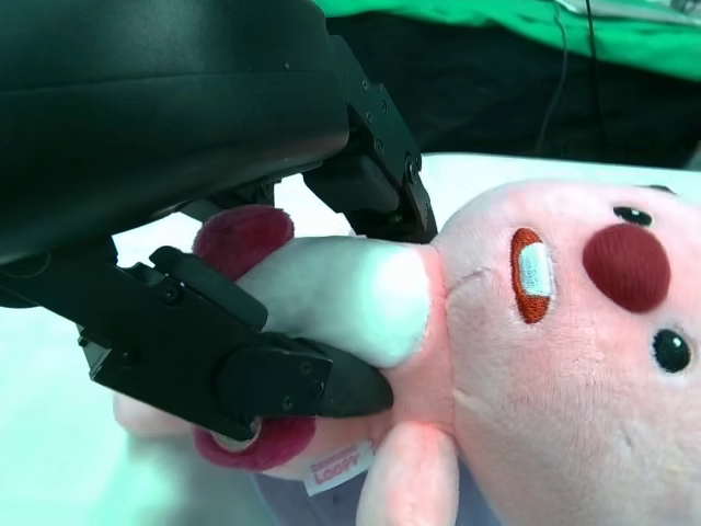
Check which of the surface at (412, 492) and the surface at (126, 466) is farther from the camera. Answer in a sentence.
The surface at (126, 466) is the more distant one.
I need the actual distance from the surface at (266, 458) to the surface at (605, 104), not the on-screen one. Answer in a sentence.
The distance is about 827 millimeters.
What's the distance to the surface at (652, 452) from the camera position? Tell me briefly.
Roughly 82 millimeters from the viewpoint.
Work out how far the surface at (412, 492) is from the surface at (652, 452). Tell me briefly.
49 millimeters
